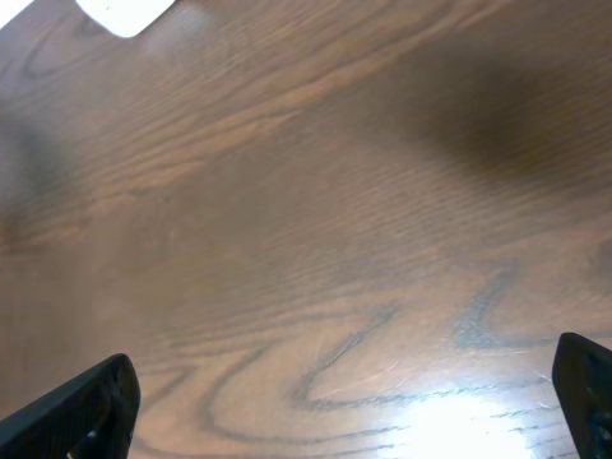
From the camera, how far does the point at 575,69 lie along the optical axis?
0.260 meters

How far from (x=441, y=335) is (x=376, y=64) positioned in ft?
0.704

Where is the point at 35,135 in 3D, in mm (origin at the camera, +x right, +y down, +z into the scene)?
(-338, -117, 536)

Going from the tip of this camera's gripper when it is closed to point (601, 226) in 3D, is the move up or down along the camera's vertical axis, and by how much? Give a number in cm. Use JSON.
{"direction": "up", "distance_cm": 3.6}

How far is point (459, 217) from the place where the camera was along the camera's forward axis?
28.3 centimetres

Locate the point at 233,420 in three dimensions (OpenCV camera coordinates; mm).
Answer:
(-59, 159, 348)

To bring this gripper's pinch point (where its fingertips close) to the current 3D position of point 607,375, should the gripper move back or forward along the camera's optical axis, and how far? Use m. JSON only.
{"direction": "back", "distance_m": 0.023}

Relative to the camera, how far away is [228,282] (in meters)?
0.368

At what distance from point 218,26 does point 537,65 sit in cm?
29.7

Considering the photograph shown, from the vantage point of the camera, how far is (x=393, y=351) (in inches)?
11.53

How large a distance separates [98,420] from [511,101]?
294 mm

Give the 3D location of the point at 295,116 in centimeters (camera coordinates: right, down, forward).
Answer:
(-0.9, -9.7, 35.8)

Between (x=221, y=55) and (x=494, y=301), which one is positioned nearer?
(x=494, y=301)

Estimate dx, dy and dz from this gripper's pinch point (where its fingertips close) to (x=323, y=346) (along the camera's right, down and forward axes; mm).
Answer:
(8, 55, 224)

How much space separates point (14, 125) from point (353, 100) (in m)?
0.477

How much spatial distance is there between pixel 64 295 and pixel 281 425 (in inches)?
11.61

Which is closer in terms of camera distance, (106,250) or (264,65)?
(264,65)

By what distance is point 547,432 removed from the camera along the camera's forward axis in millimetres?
242

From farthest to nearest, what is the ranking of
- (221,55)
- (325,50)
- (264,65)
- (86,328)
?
(86,328) → (221,55) → (264,65) → (325,50)

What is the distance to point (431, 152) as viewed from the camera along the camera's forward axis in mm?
298

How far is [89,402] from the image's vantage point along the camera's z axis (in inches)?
3.22

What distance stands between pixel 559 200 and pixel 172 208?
13.01 inches

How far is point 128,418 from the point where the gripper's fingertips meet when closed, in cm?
4.7

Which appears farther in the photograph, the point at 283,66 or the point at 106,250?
the point at 106,250

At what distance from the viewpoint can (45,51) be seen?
55.0 cm

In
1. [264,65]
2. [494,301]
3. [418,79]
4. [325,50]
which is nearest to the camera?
[494,301]

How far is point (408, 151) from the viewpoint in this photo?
1.004 ft
